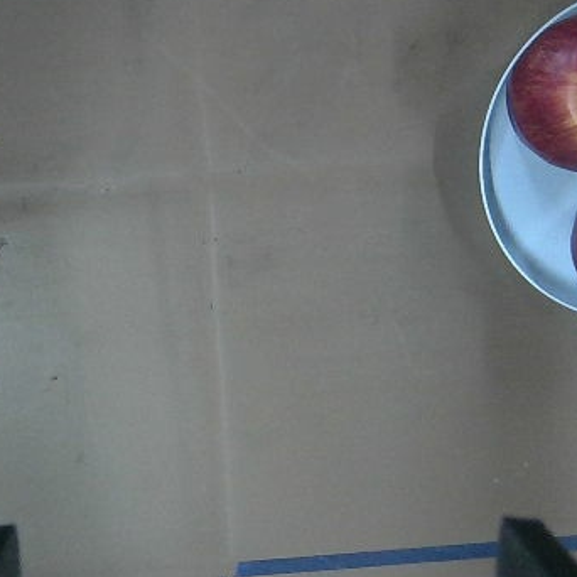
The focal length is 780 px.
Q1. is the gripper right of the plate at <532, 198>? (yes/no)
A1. No.

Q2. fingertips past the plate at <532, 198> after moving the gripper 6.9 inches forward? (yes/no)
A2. No.

